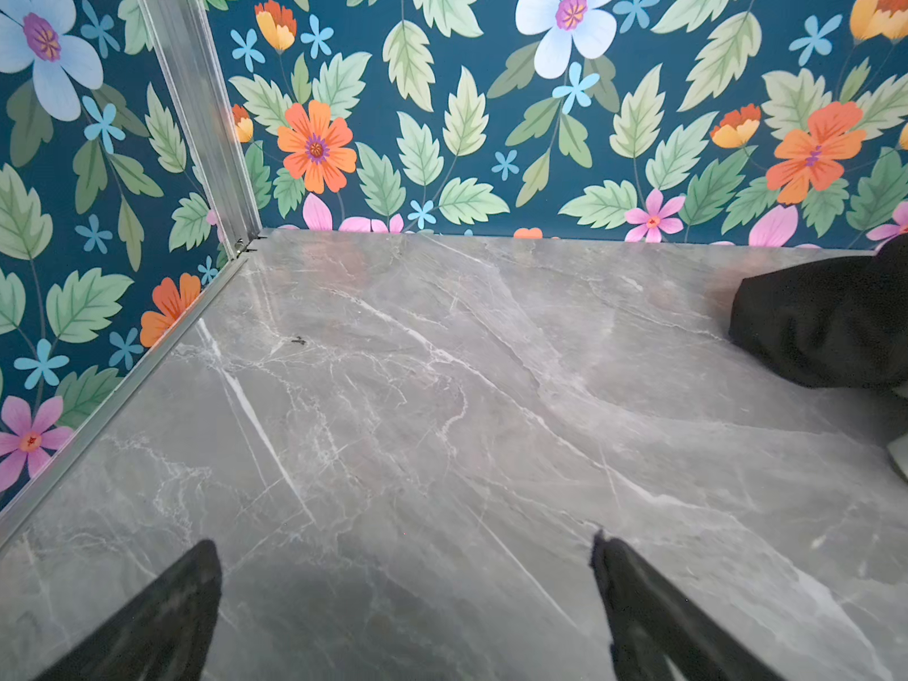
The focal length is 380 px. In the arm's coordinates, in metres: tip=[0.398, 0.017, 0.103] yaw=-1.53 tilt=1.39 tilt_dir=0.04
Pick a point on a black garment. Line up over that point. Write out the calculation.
Black garment: pixel (841, 320)
Going straight down, the gripper lands at: (415, 679)
Offset right in the picture ~ 0.254 m
Offset up in the picture ~ 0.138 m
Picture right, in the arm's axes = (cos(yaw), sin(yaw)) = (cos(-1.53), sin(-1.53)) = (0.041, -0.999)
Picture up, in the arm's axes = (-sin(yaw), cos(yaw)) = (0.999, 0.041)
Move = offset right * picture right + offset up * picture up = 0.254 * (0.041, -0.999) + 0.138 * (0.999, 0.041) = (0.148, -0.248) m
New position = tip + move = (0.398, 0.017) + (0.148, -0.248) = (0.546, -0.231) m
Length of the move = sqrt(0.148**2 + (-0.248)**2) = 0.289 m
Already lined up (within 0.02 m)? 0.289 >= 0.02, so no
